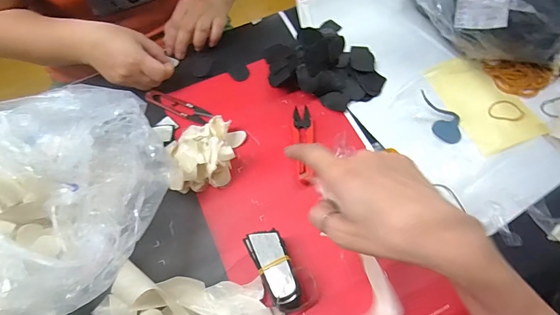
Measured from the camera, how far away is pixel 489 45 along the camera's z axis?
0.523m

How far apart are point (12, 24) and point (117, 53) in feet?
0.494

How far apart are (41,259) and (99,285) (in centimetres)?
5.5

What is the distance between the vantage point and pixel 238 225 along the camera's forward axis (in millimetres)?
425

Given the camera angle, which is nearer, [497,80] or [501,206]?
[501,206]

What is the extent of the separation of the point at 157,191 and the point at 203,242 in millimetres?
95

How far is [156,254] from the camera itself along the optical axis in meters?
0.413

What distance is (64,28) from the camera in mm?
483

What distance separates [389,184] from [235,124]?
290 millimetres

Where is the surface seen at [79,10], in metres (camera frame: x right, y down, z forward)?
(-0.301, -0.221, 0.552)

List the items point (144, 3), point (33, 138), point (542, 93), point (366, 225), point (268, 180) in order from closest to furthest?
point (366, 225) < point (33, 138) < point (268, 180) < point (542, 93) < point (144, 3)

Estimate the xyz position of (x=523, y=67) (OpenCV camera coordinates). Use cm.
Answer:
(35.4, -12.9, 51.5)

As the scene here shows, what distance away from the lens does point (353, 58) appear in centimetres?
52.6

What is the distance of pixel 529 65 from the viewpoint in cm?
51.3

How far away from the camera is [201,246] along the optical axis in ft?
1.375

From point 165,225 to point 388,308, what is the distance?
262 mm

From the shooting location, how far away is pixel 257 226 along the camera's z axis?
424 mm

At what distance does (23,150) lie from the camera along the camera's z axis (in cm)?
30.1

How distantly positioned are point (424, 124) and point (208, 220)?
1.026ft

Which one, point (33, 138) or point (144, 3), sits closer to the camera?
point (33, 138)

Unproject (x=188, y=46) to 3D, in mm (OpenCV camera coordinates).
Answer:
(-137, -166, 547)

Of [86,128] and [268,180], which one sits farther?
[268,180]

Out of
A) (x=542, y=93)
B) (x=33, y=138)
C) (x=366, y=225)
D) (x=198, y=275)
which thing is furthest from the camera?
(x=542, y=93)
